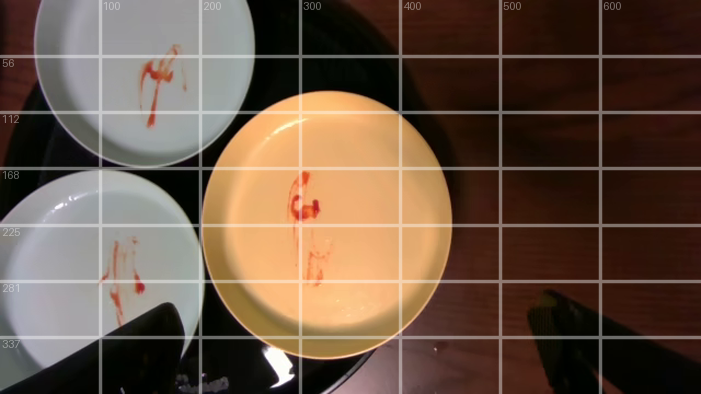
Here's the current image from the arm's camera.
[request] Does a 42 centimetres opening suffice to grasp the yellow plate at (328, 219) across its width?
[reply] yes
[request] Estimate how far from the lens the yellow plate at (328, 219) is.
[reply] 26.2 centimetres
